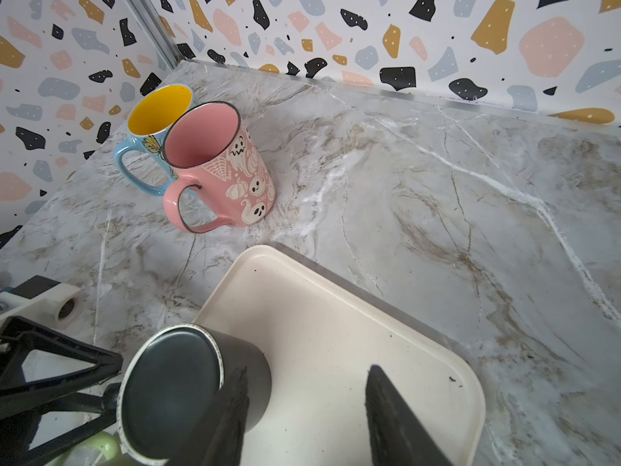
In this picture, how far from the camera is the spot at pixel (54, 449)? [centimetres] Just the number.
19.2
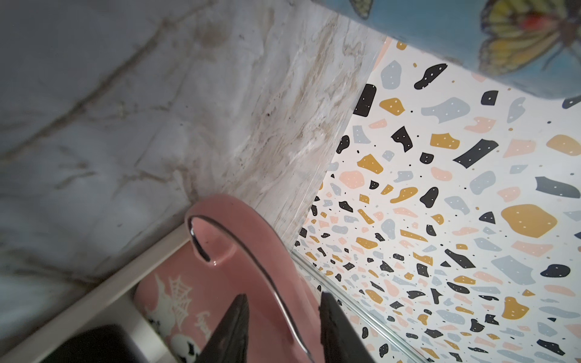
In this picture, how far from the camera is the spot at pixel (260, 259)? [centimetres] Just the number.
8.5
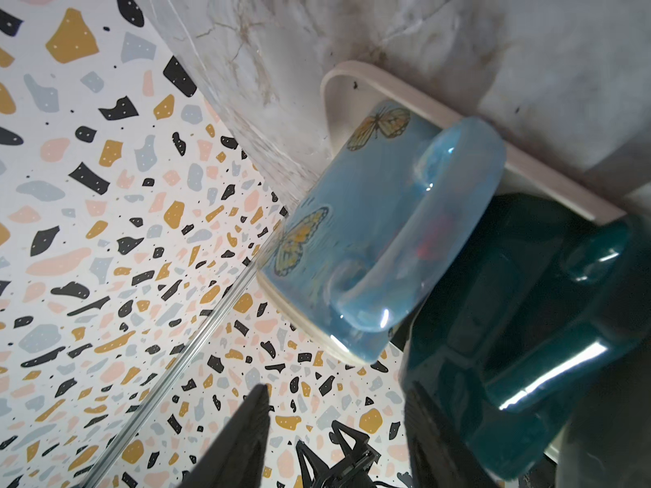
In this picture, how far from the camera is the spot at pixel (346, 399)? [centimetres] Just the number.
78.7
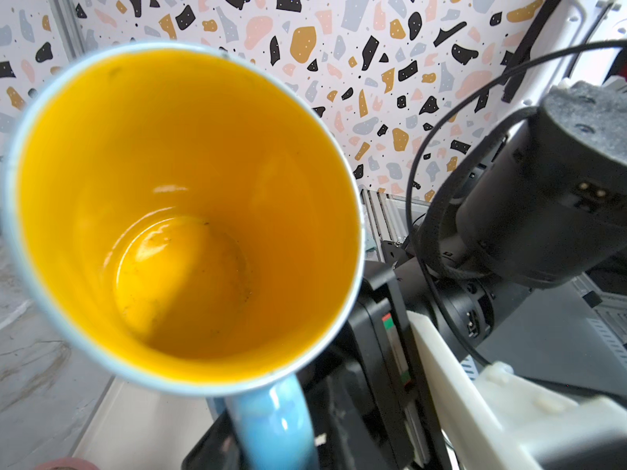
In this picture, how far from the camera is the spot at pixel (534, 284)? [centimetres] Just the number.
12.8
